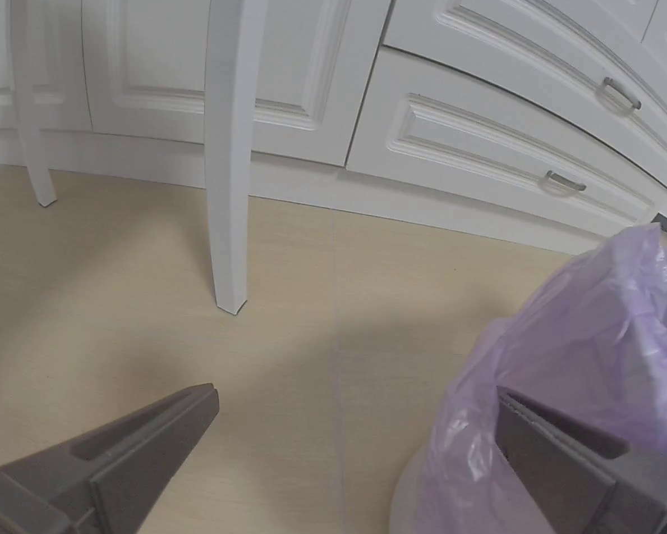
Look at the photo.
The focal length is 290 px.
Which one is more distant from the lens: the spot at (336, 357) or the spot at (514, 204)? spot at (514, 204)
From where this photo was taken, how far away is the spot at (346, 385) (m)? 0.282
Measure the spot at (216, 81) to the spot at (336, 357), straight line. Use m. 0.268
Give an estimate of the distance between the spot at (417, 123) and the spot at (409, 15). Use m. 0.145
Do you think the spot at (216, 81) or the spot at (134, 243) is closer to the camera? spot at (216, 81)
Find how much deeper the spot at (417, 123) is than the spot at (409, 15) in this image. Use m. 0.107
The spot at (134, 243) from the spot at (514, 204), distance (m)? 0.614
